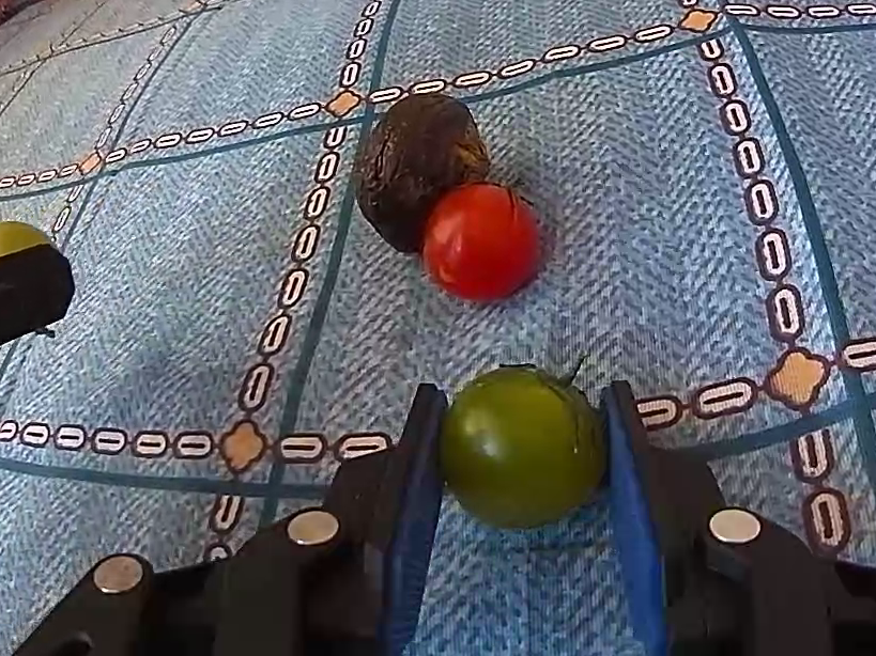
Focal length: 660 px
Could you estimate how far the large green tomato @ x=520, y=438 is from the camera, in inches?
I'd estimate 4.1 in.
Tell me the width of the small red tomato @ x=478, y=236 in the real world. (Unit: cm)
Looks like 2.7 cm.
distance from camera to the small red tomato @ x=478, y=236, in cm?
It's 14.8 cm away.
